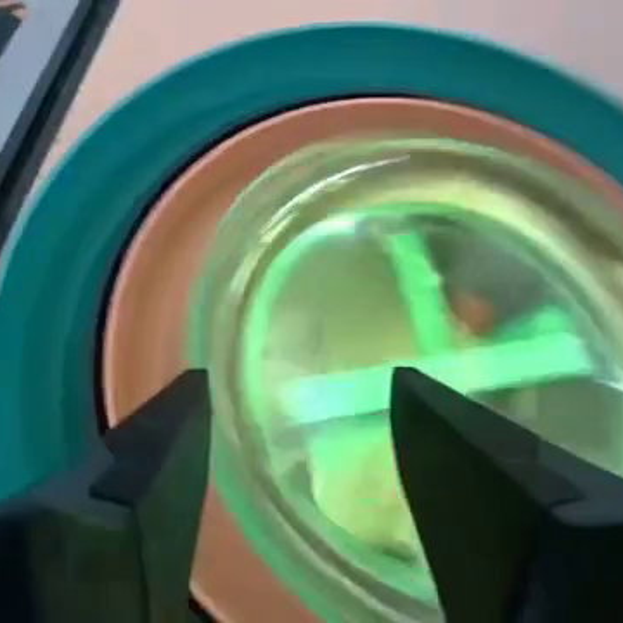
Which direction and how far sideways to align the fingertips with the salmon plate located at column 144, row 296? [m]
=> 0.037 metres to the left.
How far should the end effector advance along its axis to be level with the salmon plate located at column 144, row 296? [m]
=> 0.039 metres.
